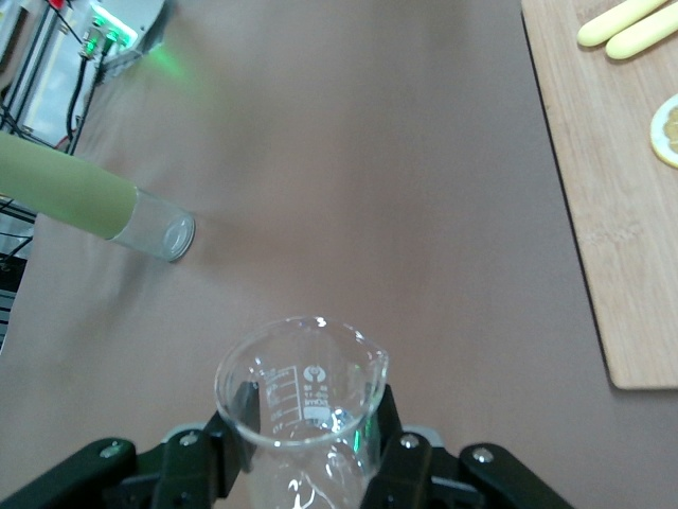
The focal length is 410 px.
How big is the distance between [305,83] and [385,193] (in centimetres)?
21.1

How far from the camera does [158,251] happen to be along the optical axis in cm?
50.2

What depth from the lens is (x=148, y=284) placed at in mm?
537

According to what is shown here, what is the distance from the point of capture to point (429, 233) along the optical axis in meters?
0.344

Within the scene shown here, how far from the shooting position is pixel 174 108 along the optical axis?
2.165 feet

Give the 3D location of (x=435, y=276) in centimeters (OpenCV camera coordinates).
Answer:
(7.5, 1.6, 32.9)

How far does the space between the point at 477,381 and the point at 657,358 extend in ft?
0.346

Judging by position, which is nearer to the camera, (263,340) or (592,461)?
(263,340)

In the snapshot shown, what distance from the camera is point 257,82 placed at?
1.827ft

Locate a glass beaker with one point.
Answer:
(302,383)

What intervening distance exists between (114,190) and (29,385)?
15.62 inches

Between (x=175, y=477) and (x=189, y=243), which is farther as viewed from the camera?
(x=189, y=243)

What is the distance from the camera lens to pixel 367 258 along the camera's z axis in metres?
0.369

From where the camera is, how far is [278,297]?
1.346 ft

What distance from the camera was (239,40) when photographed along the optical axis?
0.621 metres

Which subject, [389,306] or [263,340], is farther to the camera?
[389,306]

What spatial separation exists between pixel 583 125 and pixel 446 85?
5.48 inches

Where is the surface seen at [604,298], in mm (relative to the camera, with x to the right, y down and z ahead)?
(160, 26, 248)
